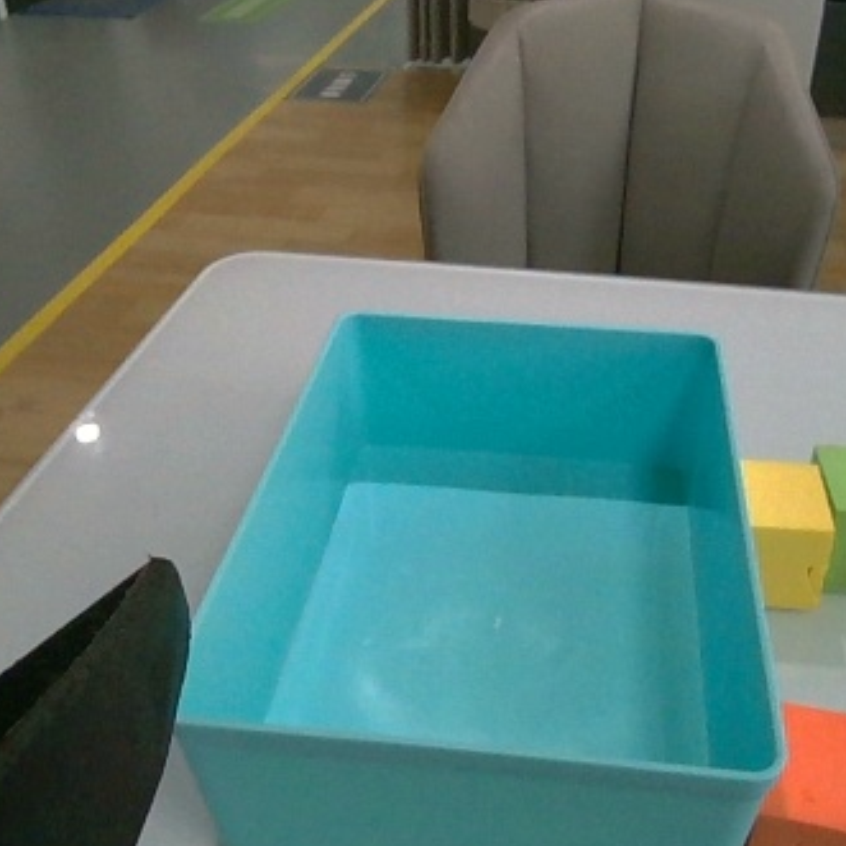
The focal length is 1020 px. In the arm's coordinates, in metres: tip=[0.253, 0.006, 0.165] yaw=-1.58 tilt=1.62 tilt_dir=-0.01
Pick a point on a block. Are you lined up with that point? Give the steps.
Block: pixel (837, 834)
Going straight down, the gripper lands: below the picture
Error right in the picture ≈ 0.135 m
Error up in the picture ≈ 0.193 m
Picture right, in the arm's axes = (cos(yaw), sin(yaw)) = (cos(-1.58), sin(-1.58)) = (-0.009, -1.000)
Picture up, in the arm's axes = (-sin(yaw), cos(yaw)) = (1.000, -0.009)
Move = error right × picture right + error up × picture up = 0.135 × (-0.009, -1.000) + 0.193 × (1.000, -0.009) = (0.192, -0.137) m
Goal = tip + move = (0.253, 0.006) + (0.192, -0.137) = (0.445, -0.131) m
Distance to move = √(0.192² + (-0.137)²) = 0.236 m
Lined up (within 0.02 m)? 0.236 ≥ 0.02, so no
